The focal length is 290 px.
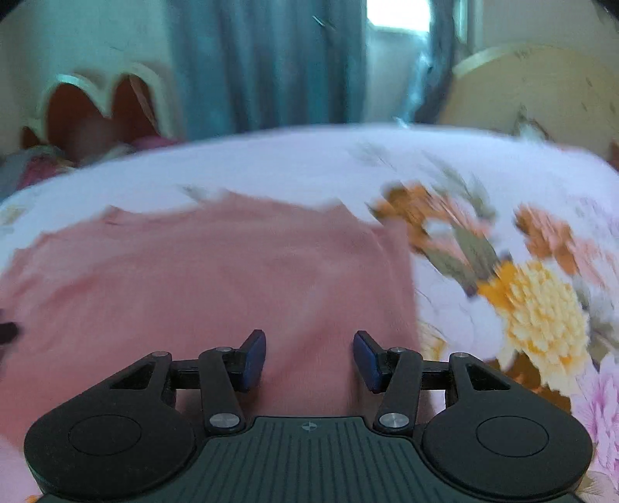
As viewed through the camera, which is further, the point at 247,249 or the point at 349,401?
the point at 247,249

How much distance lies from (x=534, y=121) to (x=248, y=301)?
4.901 ft

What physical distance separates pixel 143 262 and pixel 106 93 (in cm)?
150.7

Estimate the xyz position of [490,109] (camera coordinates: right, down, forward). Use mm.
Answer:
(814, -709, 967)

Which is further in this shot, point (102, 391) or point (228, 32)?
point (228, 32)

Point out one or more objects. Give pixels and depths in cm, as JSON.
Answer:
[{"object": "floral bedsheet", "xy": [522, 301], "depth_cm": 18.7}]

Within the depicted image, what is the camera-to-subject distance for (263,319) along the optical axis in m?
0.189

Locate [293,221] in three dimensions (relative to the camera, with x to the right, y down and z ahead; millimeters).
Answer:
(-16, -42, 266)

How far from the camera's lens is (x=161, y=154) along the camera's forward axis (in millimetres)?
447

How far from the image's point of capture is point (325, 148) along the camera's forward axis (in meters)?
0.382

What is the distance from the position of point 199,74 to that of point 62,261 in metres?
1.115

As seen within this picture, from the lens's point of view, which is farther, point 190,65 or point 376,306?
point 190,65

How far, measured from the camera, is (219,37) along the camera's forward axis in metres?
0.860

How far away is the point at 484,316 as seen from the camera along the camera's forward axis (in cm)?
18.5

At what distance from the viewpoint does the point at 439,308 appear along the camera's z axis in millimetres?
195

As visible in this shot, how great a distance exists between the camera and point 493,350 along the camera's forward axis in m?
0.163

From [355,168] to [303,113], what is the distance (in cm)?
94.6

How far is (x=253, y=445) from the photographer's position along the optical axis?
0.049 m
